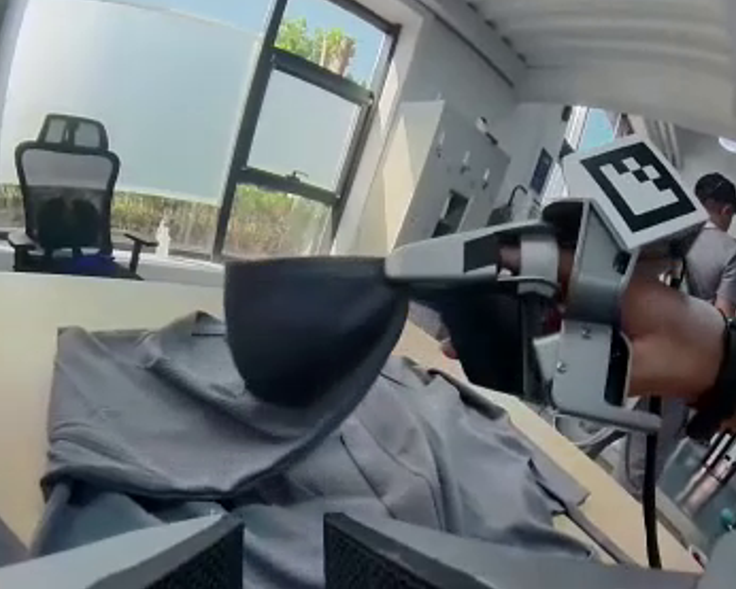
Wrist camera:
Which is farther away in this picture, point <43, 249> or point <343, 92>?
a) point <43, 249>
b) point <343, 92>
b
From the camera's point of view, which is nearer: the office chair located at <64, 196> or point <352, 241>?
a) point <352, 241>
b) the office chair located at <64, 196>
b
Let me know the depth of point <260, 587>.
a) 11 centimetres
b) 42 centimetres
c) 80 centimetres
d) 22 centimetres
a
Say the depth of point <513, 309>.
a) 39 centimetres
b) 20 centimetres
b
So how far away from us is point <101, 326> in this picture?
a) 15 centimetres
b) 32 centimetres
b
What depth would a depth sensor at the camera report for point <120, 328>?
a) 19 centimetres
b) 6 centimetres
c) 11 centimetres
d) 33 centimetres
d
Based on this photo, what's the distance between point <43, 249> and the office chair located at <64, 196>?
a) 28 centimetres
b) 15 centimetres
a
